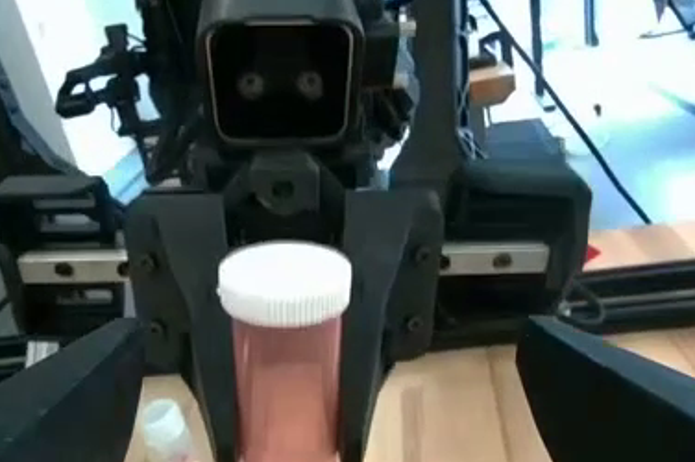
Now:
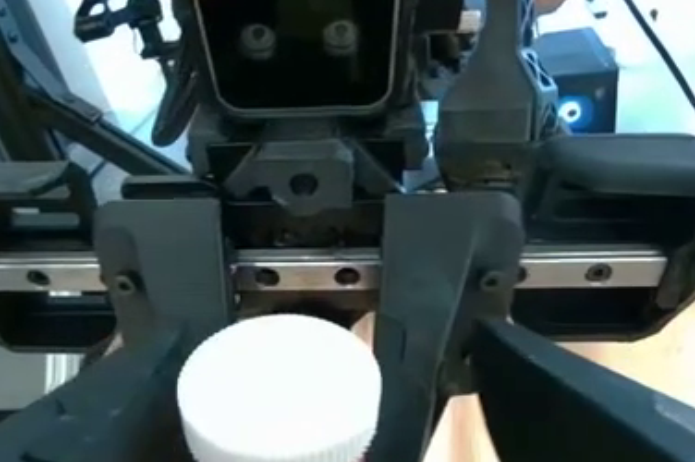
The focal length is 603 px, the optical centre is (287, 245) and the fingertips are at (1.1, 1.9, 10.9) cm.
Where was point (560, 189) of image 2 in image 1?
[471, 200]
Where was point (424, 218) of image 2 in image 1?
[373, 206]
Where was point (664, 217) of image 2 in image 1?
[544, 217]
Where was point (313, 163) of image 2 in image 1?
[290, 173]
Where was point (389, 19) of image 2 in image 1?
[344, 73]
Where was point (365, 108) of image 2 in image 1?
[327, 139]
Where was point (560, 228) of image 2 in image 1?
[473, 230]
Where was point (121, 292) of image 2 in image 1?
[142, 269]
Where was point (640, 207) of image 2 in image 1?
[528, 213]
